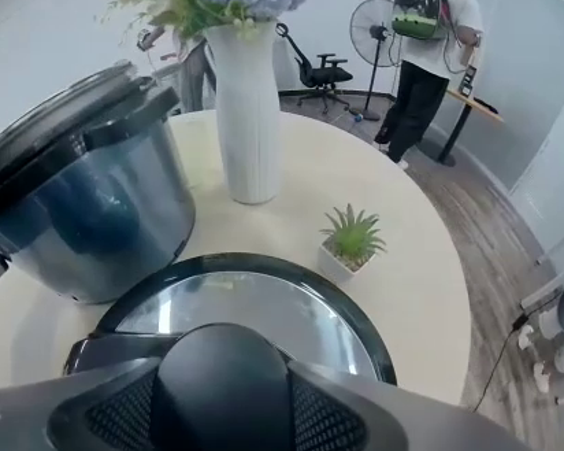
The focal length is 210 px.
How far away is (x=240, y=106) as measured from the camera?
0.26 metres

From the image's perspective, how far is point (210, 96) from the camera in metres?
2.19

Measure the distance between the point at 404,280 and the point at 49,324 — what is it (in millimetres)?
539

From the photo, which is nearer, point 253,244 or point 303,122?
point 253,244

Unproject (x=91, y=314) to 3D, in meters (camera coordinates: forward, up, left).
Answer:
(0.188, -0.116, 0.259)

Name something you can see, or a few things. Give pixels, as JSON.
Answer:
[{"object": "desk", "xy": [472, 104]}, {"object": "small potted plant", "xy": [353, 239]}, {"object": "standing fan", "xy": [371, 25]}]

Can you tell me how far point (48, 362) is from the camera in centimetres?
12.6

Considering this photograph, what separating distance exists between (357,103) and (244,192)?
135.28 inches

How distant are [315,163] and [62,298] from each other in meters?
0.53

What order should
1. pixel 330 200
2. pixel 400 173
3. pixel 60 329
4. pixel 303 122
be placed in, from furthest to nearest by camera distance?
pixel 303 122
pixel 400 173
pixel 330 200
pixel 60 329

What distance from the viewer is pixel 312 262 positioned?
285 mm

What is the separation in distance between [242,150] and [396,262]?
27.5 centimetres

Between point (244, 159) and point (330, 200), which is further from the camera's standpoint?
point (330, 200)

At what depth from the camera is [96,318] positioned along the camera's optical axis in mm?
186

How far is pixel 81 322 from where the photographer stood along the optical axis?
17.7 cm

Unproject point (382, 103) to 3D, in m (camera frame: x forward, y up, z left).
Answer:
(3.211, 1.968, -1.676)

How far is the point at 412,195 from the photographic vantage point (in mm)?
417

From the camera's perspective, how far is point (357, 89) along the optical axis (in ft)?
10.75
